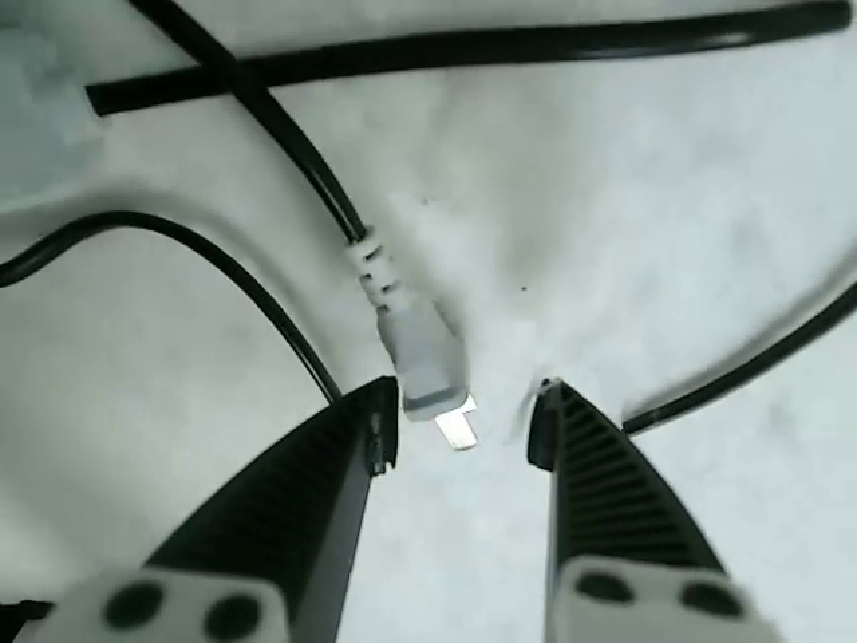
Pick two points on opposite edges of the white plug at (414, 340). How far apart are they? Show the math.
Actual size ≈ 1.4 cm
Edges: (387, 350), (448, 328)
Size in the image = sqrt((448 - 387)^2 + (350 - 328)^2) = 65 px
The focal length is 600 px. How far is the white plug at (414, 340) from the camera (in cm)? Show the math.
Distance from the camera = focal length * actual size / size in the image = 600 * 1.4 / 65 = 12.9 cm
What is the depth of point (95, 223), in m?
0.130
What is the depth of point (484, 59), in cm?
10.4
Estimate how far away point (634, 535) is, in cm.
8.7
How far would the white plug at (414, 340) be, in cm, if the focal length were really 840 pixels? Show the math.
Distance from the camera = focal length * actual size / size in the image = 840 * 1.4 / 65 = 18.1 cm
